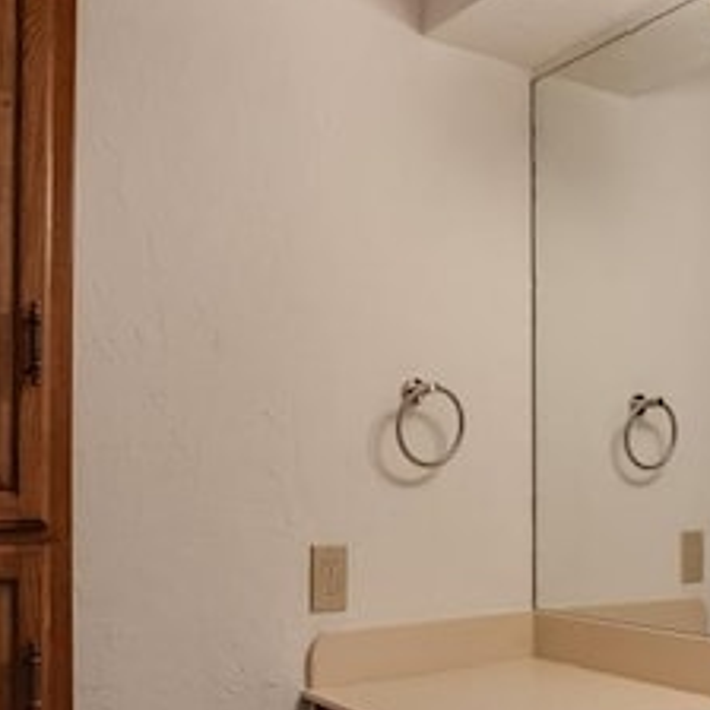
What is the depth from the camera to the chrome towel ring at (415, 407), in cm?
201.2
